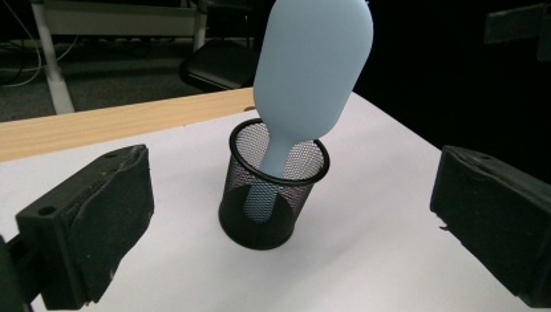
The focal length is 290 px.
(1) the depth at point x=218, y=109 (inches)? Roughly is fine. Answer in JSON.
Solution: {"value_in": 19}
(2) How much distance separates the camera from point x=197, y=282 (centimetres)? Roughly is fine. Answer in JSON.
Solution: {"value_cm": 25}
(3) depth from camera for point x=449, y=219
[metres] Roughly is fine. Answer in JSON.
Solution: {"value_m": 0.09}
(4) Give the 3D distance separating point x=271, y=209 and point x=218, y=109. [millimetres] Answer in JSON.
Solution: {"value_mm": 287}
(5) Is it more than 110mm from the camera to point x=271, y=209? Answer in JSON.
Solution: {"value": true}
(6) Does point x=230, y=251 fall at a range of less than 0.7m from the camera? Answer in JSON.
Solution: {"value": true}
